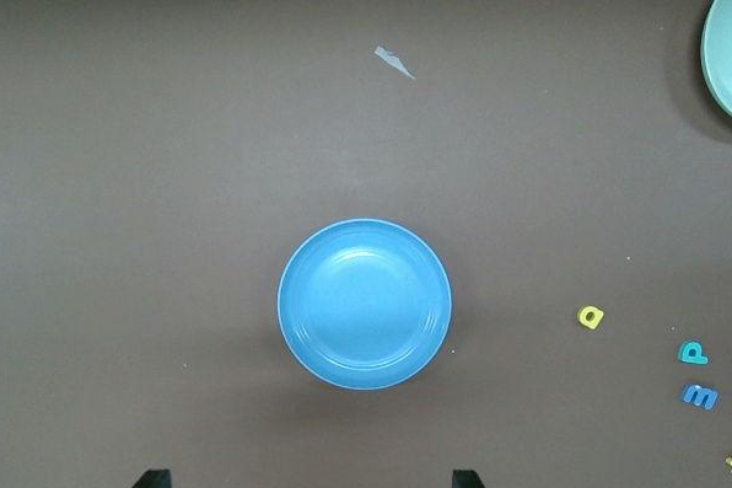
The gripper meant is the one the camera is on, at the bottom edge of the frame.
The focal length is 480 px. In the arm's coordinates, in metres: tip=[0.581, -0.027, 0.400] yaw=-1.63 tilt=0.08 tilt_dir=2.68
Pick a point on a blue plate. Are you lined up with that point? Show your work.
Blue plate: at (365, 289)
Going straight down, the gripper lands at: (345, 297)
Gap right in the image ≈ 0.024 m
Gap up in the image ≈ 0.008 m
Image right, in the arm's axes = (cos(yaw), sin(yaw)) = (cos(-1.63), sin(-1.63)) = (-0.059, -0.998)
Image up, in the arm's axes = (-sin(yaw), cos(yaw)) = (0.998, -0.059)
Move = gap right × image right + gap up × image up = 0.024 × (-0.059, -0.998) + 0.008 × (0.998, -0.059) = (0.007, -0.024) m
New position = tip + move = (0.581, -0.027) + (0.007, -0.024) = (0.588, -0.051) m
Distance to move = √(0.007² + (-0.024)²) = 0.025 m
Lined up (within 0.02 m)? 0.025 ≥ 0.02, so no
